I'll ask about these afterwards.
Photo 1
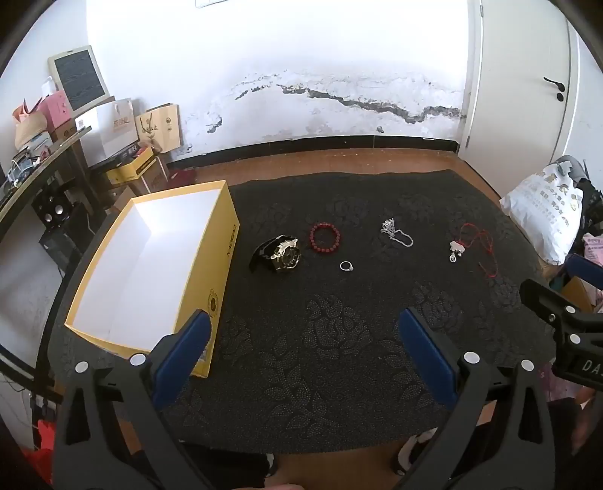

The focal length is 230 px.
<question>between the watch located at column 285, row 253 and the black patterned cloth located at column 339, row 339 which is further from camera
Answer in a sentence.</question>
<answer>Between the watch located at column 285, row 253 and the black patterned cloth located at column 339, row 339, the more distant from the lens is the watch.</answer>
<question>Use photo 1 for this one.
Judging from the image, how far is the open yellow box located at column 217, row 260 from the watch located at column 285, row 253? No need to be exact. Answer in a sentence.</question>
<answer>Going straight from the open yellow box located at column 217, row 260 to the watch located at column 285, row 253 covers 4 inches.</answer>
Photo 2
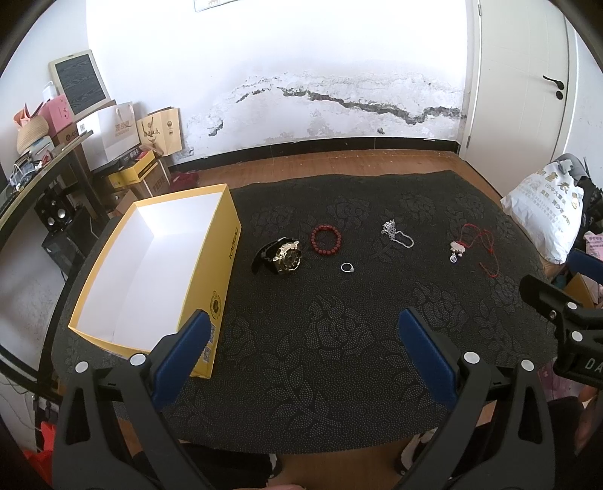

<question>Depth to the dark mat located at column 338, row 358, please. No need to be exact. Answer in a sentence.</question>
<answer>In camera coordinates, the dark mat located at column 338, row 358 has a depth of 11 inches.</answer>
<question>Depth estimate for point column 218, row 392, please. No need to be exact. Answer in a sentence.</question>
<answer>Point column 218, row 392 has a depth from the camera of 10 inches.</answer>
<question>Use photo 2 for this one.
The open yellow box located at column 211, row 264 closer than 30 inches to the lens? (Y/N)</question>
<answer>Y.</answer>
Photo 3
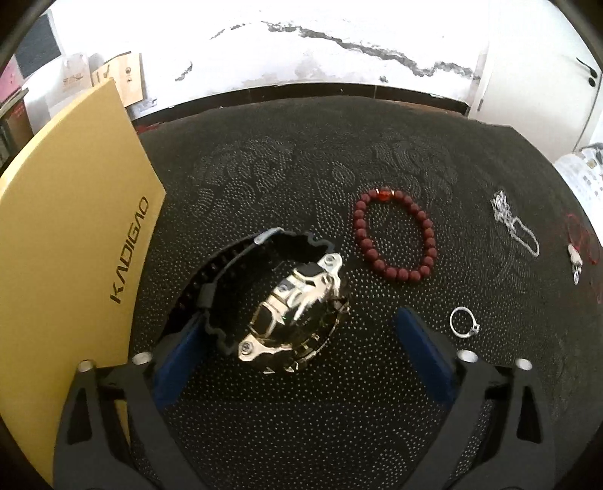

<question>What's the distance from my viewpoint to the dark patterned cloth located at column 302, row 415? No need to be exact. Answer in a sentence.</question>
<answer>Looking through the camera, the dark patterned cloth located at column 302, row 415 is about 3 inches away.</answer>
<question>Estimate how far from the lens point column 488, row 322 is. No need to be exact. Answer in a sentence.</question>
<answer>Point column 488, row 322 appears at a camera distance of 4 inches.</answer>
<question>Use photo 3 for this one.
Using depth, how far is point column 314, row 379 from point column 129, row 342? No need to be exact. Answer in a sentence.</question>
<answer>Point column 314, row 379 and point column 129, row 342 sit about 4 inches from each other.</answer>
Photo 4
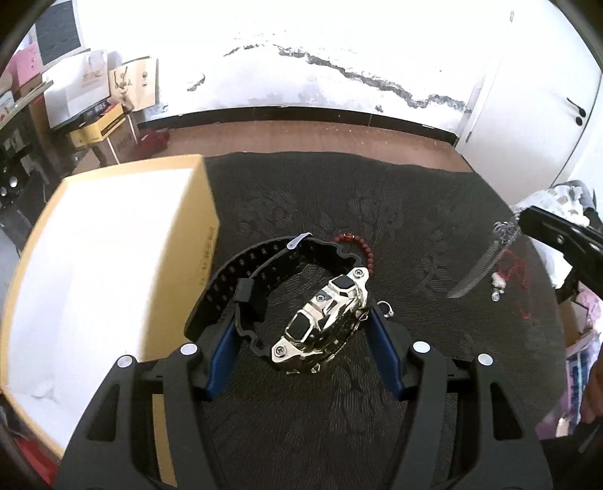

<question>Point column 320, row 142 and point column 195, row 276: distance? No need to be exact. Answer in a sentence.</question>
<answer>Measured point to point, point column 320, row 142 and point column 195, row 276 are 49 inches apart.</answer>
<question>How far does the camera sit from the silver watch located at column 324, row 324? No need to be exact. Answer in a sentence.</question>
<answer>The distance between the lens and the silver watch located at column 324, row 324 is 3 inches.</answer>
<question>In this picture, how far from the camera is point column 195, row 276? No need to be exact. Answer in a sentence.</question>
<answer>Point column 195, row 276 lies at roughly 8 inches from the camera.</answer>
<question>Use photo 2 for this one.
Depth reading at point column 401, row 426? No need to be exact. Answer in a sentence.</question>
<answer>Relative to the camera, point column 401, row 426 sits at a depth of 8 inches.</answer>
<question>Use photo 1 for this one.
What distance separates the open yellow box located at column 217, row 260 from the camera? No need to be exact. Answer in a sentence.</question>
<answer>Relative to the camera, the open yellow box located at column 217, row 260 sits at a depth of 13 inches.</answer>
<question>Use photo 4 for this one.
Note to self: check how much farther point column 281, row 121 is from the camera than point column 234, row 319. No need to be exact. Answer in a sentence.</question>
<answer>The range offset of point column 281, row 121 beyond point column 234, row 319 is 51 inches.</answer>
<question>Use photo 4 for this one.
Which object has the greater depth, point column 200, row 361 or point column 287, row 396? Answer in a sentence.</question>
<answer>Comparing point column 287, row 396 and point column 200, row 361, the more distant object is point column 287, row 396.</answer>
